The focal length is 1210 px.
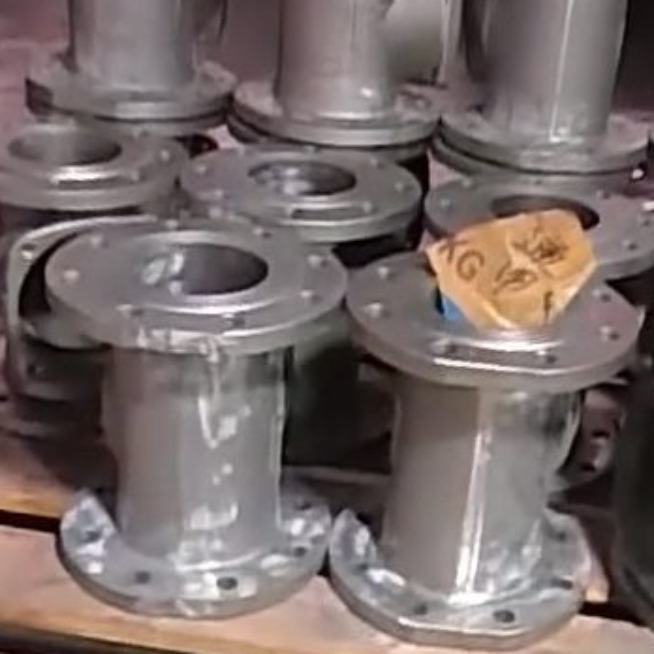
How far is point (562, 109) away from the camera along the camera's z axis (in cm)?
118.0

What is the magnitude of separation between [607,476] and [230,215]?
1.376ft

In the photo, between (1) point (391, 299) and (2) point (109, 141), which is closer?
(1) point (391, 299)

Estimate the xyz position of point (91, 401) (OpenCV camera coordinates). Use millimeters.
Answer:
(-216, 69, 1146)

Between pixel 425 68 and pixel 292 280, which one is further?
pixel 425 68

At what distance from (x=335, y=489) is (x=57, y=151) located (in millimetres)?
398

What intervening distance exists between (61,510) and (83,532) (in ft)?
0.28

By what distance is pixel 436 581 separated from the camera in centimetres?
96.4

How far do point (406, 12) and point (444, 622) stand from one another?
0.64 metres

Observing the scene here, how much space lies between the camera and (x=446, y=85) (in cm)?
126.4

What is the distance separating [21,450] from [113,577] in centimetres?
23.2

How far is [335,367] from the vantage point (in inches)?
45.14

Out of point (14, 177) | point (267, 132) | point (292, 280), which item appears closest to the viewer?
point (292, 280)

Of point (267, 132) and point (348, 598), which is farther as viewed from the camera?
point (267, 132)

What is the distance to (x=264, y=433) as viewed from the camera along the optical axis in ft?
3.08

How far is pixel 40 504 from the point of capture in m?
1.07

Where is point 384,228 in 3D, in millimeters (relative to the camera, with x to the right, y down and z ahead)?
(50, -85, 1056)

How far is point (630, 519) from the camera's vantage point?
3.399ft

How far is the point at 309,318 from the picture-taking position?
2.856ft

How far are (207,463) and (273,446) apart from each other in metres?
0.07

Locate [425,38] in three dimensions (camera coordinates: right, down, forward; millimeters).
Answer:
(101, -292, 1246)

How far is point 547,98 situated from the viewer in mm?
1174

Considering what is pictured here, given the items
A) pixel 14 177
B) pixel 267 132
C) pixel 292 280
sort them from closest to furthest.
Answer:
pixel 292 280 → pixel 14 177 → pixel 267 132
